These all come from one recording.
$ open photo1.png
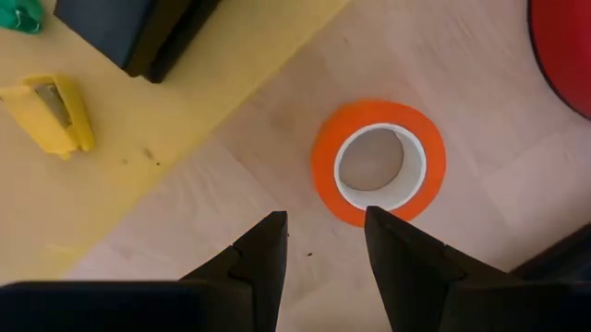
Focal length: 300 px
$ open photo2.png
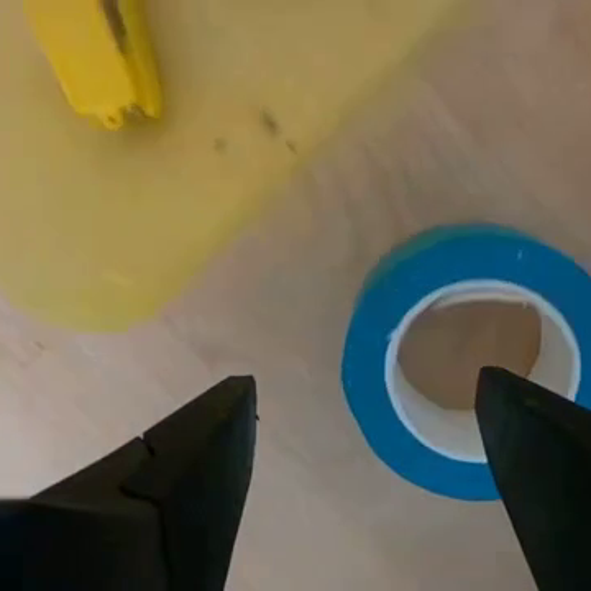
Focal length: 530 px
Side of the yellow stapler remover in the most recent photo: left.
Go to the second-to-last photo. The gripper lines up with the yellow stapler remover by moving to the left.
